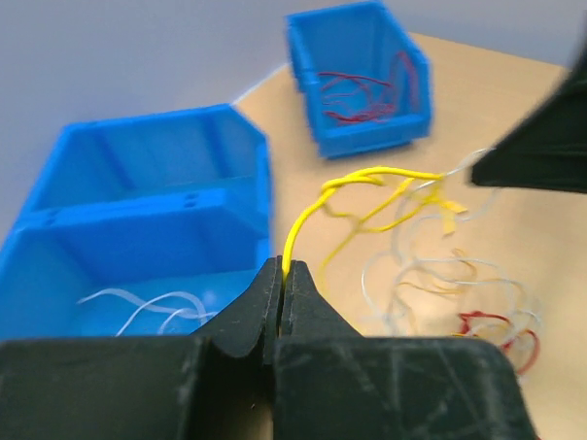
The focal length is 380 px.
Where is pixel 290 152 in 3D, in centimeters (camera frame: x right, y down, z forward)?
(-0.5, -9.8, 55.1)

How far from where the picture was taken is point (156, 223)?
0.362m

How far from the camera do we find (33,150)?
17.27 inches

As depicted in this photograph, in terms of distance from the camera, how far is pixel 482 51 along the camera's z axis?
66.3 centimetres

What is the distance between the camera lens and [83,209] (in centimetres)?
36.2

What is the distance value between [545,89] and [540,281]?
356 mm

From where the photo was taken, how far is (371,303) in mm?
388

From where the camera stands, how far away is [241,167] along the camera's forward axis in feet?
1.675

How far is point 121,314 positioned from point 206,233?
0.136m

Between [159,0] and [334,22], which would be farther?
[334,22]

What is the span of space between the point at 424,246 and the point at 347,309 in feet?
0.384

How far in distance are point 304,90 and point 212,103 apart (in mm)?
191

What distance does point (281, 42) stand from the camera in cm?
68.4

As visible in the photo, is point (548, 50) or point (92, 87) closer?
point (92, 87)

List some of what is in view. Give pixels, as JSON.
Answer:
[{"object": "yellow strand", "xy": [301, 222]}]

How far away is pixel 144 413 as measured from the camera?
30 mm

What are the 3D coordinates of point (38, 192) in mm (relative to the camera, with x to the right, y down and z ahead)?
(-256, -27, 385)

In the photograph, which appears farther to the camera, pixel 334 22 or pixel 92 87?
pixel 334 22
